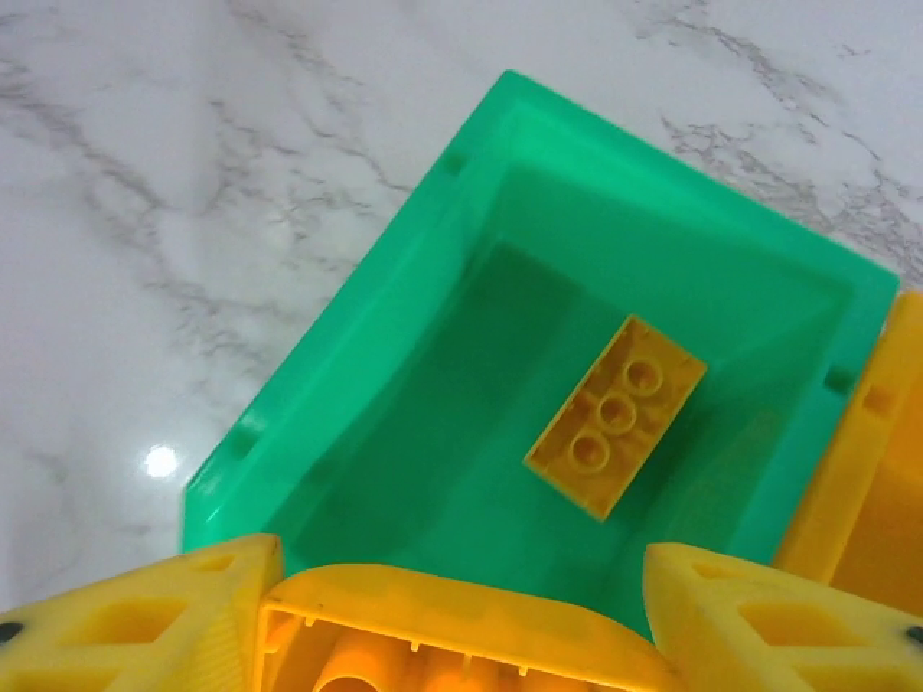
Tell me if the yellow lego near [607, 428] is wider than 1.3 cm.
yes
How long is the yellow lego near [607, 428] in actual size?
6.3 cm
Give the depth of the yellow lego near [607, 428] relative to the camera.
18.4 cm
